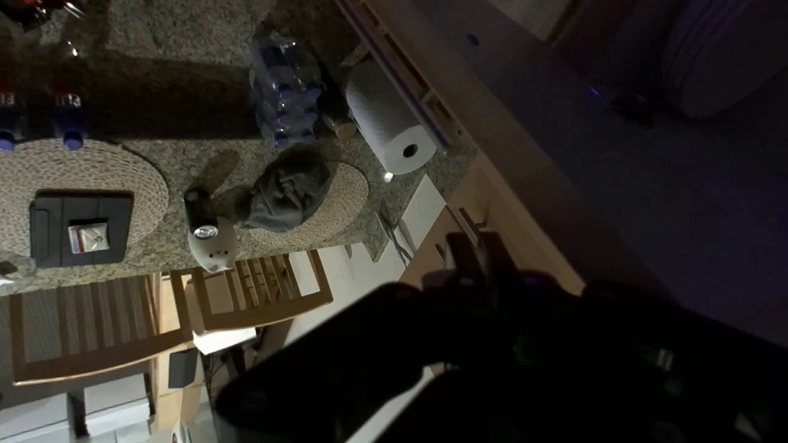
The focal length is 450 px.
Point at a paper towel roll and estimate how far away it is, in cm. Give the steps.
Pixel: (388, 114)
Edges: (350, 72), (419, 168)
Span in pixels = √((419 - 350)² + (168 - 72)²) = 118 px
Actual span ≈ 30.5 cm
Distance = focal length × actual span / span in pixels = 450 × 30.5 / 118 = 116.3 cm
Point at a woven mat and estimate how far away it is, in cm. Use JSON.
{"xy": [349, 193], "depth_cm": 135.6}
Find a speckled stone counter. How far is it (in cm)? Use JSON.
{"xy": [191, 154], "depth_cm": 101.3}
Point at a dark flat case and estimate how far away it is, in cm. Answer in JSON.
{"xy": [117, 233], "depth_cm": 106.7}
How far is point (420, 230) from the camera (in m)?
1.35
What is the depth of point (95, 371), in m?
1.30
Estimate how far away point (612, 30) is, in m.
0.52
